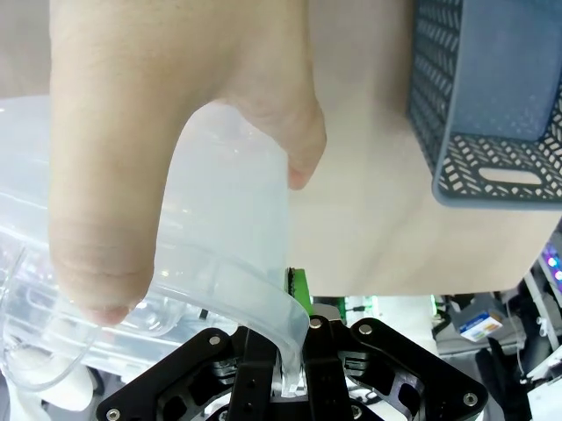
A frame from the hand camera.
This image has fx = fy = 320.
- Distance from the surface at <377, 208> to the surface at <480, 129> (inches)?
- about 7 inches
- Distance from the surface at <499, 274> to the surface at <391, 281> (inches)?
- about 8 inches
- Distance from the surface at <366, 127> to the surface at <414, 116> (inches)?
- about 2 inches
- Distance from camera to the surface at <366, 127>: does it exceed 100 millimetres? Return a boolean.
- true
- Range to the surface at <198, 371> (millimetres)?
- about 91 millimetres
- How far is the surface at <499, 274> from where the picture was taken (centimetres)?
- about 48 centimetres
